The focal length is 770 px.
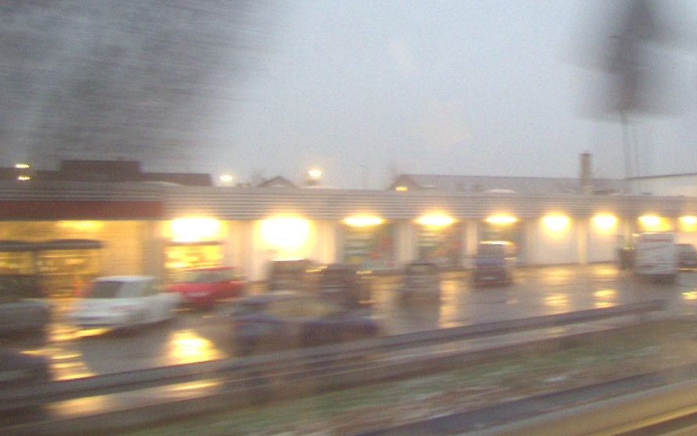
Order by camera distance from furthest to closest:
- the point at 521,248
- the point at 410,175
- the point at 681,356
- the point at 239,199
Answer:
1. the point at 410,175
2. the point at 521,248
3. the point at 239,199
4. the point at 681,356

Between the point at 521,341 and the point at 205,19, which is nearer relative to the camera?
the point at 205,19

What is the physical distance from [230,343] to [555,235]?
128 feet

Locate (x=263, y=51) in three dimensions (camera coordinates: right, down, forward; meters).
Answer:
(-0.65, -1.26, 6.25)

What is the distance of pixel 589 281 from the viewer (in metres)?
34.6

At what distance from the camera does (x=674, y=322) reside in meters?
21.5

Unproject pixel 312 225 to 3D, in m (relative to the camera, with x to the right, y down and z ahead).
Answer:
(-1.82, 0.41, 42.82)

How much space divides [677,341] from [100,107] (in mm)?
17994

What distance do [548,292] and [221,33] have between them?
27.0 m

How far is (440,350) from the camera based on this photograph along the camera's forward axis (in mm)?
17400

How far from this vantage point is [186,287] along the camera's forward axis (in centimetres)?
2769

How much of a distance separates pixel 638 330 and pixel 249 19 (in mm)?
17255

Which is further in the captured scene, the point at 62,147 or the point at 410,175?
the point at 410,175

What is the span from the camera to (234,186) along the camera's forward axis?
4006 centimetres

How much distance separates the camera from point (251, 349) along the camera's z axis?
15.9 metres

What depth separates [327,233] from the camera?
4320 centimetres

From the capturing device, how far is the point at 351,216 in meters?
43.3

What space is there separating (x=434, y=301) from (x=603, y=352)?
10.5m

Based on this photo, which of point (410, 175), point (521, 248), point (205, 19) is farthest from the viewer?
point (410, 175)

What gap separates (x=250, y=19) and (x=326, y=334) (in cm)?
1152

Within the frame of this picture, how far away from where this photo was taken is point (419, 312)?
25.6m

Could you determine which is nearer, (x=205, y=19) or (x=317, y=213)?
(x=205, y=19)

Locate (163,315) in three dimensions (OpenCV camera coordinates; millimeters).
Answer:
(-5434, 2807, 24408)
